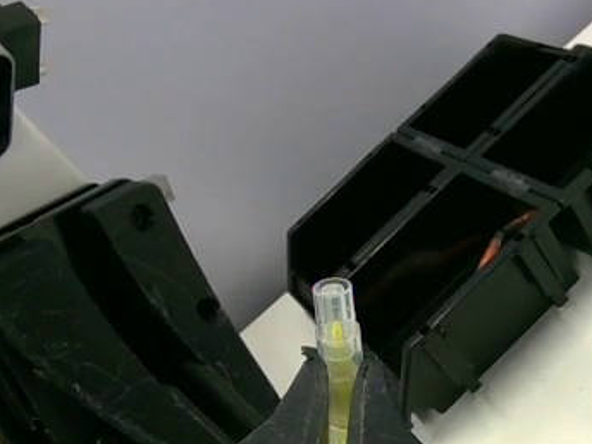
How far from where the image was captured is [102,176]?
2.220ft

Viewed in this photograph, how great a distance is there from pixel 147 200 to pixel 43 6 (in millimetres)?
484

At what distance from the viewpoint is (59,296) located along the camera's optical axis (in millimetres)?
177

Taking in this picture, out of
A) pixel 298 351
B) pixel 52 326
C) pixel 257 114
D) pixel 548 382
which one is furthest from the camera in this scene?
pixel 257 114

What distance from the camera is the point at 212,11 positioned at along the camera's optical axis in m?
0.654

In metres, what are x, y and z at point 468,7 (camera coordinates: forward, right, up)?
(0.723, 0.184, 0.226)

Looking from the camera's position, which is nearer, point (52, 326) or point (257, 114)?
point (52, 326)

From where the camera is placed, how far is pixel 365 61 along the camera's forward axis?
0.712 metres

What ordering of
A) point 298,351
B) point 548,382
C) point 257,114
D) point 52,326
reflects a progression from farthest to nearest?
1. point 257,114
2. point 298,351
3. point 548,382
4. point 52,326

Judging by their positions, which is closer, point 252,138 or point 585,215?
point 585,215

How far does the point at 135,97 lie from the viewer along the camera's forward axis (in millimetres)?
661

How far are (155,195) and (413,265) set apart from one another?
0.379 m

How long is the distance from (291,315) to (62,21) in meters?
0.336

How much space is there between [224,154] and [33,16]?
1.715 feet

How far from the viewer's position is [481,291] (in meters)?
0.441

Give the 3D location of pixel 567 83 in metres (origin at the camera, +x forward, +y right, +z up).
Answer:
(0.540, 0.220, 0.113)

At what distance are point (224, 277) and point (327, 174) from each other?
15.9 centimetres

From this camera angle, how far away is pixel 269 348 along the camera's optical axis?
26.52 inches

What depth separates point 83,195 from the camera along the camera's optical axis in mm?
200

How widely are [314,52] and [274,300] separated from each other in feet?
0.901

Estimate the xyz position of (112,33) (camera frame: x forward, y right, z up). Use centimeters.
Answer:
(63.7, -16.0, 16.5)

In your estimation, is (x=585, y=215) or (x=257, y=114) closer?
(x=585, y=215)

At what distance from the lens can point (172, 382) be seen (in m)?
0.188
